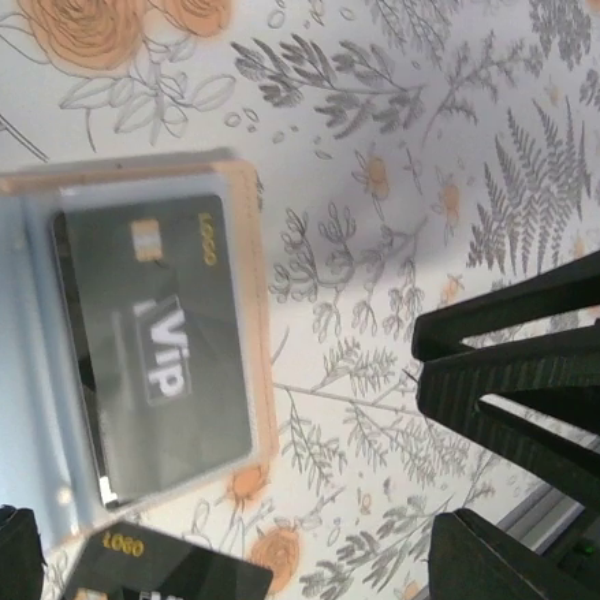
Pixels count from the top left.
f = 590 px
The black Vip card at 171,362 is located 89 mm from the end effector's fingertips.
